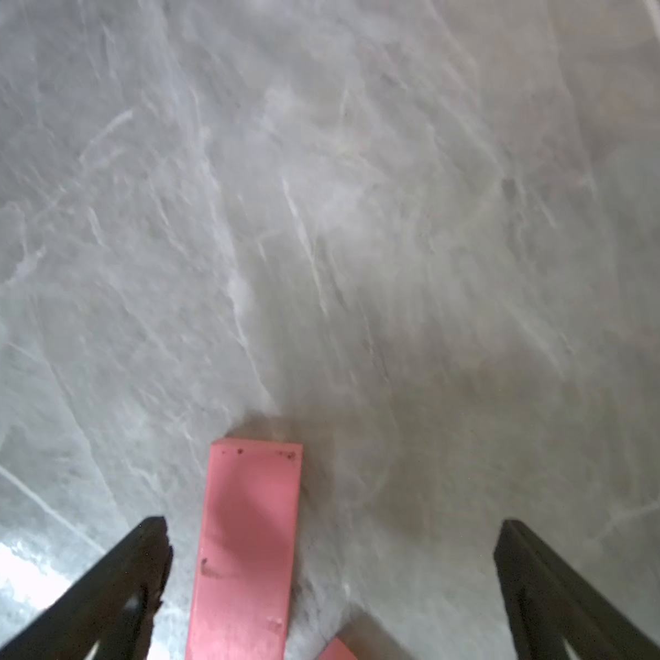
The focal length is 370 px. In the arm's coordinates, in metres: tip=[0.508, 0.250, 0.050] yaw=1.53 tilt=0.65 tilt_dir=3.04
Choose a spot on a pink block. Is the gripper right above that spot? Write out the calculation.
Pink block: at (248, 549)
Where the gripper would land: (330, 506)
Gap right in the picture ≈ -0.025 m
Gap up in the picture ≈ -0.008 m
Picture right, in the arm's axes = (cos(yaw), sin(yaw)) = (cos(1.53), sin(1.53)) = (0.041, 0.999)
Picture up, in the arm's axes = (-sin(yaw), cos(yaw)) = (-0.999, 0.041)
Move = gap right * picture right + gap up * picture up = -0.025 * (0.041, 0.999) + (-0.008) * (-0.999, 0.041) = (0.007, -0.025) m
Goal = tip + move = (0.508, 0.250) + (0.007, -0.025) = (0.515, 0.225) m
Length of the move = sqrt(0.007^2 + (-0.025)^2) = 0.026 m
Lined up (within 0.02 m)? 0.026 >= 0.02, so no
